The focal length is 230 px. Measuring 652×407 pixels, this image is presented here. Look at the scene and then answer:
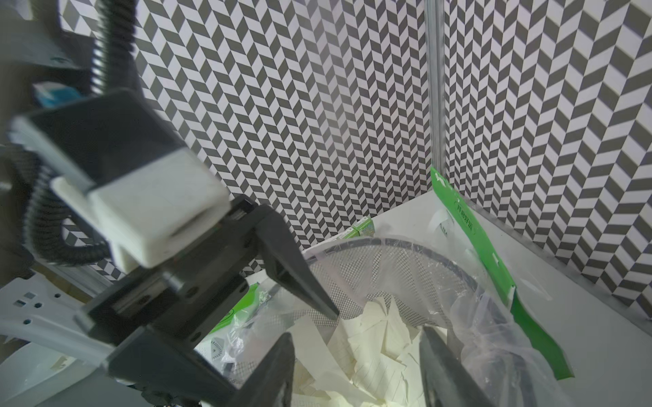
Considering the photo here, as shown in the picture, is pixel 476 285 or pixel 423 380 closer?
pixel 423 380

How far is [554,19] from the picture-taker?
1.090 feet

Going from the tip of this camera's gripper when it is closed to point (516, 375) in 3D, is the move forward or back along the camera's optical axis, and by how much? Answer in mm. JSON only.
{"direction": "forward", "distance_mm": 50}

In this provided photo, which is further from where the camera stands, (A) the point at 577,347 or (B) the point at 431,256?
(A) the point at 577,347

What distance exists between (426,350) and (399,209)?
66.1 cm

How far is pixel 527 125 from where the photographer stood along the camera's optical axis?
421mm

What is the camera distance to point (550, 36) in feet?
1.126

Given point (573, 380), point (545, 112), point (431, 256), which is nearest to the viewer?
point (431, 256)

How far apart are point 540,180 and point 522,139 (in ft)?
0.262

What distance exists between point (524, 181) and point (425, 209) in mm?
260

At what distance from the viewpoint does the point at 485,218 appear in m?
0.610

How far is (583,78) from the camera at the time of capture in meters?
0.324

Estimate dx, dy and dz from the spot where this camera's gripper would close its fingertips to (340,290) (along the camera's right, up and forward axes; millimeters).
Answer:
(-1, -44, 193)

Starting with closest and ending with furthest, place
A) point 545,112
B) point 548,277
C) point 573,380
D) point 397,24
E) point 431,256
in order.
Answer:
point 431,256, point 573,380, point 545,112, point 548,277, point 397,24

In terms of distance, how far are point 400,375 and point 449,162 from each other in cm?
58.5

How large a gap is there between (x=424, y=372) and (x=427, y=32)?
0.676 meters

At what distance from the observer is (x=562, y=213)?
414mm

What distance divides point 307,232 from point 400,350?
0.506 metres

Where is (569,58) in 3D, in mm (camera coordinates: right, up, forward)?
(337, 208, 331)

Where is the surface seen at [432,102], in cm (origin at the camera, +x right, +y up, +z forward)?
(26.9, 28.3, 64.2)

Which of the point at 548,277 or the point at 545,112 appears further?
the point at 548,277

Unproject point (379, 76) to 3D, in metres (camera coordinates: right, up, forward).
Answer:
(0.106, 0.312, 0.568)

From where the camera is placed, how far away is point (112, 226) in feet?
0.211

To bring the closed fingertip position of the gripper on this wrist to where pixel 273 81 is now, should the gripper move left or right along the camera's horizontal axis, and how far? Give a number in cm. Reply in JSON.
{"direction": "left", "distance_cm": 14.7}

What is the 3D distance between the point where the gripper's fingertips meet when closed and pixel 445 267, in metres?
0.165

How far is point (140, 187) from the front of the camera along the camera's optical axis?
6.6 centimetres

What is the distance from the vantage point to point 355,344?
280 mm
